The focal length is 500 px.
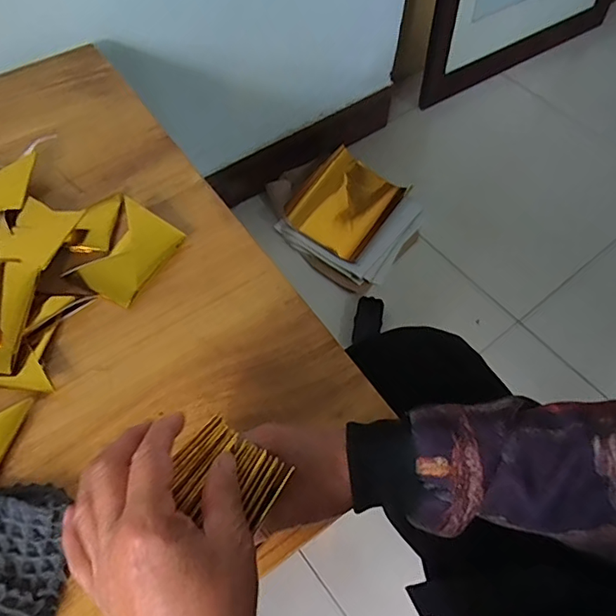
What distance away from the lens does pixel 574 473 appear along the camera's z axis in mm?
300

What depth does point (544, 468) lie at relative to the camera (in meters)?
0.307

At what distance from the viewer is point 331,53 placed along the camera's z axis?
104.8cm

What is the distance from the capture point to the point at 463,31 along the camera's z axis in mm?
1176

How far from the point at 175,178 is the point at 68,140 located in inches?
5.57

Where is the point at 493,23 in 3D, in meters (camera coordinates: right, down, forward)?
(0.437, -0.670, 1.184)

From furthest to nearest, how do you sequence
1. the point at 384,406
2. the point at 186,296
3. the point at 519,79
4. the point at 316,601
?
the point at 519,79, the point at 316,601, the point at 186,296, the point at 384,406

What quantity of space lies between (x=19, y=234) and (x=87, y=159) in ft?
0.429

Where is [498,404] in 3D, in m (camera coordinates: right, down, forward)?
(0.127, 0.065, 0.335)

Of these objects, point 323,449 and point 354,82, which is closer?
point 323,449

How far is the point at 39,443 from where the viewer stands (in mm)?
402

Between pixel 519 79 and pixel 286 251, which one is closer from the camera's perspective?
pixel 286 251

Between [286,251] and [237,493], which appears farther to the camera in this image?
[286,251]

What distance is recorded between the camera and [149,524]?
233 millimetres

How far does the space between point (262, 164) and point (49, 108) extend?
0.572 m

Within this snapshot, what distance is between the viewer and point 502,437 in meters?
0.314

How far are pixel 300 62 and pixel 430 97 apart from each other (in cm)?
40.4

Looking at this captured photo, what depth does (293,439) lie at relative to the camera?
13.12 inches

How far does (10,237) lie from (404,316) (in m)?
0.676

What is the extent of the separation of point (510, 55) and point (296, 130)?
0.645 meters

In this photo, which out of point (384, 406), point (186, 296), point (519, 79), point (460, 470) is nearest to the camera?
point (460, 470)

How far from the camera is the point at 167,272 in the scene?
48.7cm

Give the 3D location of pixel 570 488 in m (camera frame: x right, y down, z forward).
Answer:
(0.157, 0.108, 0.301)
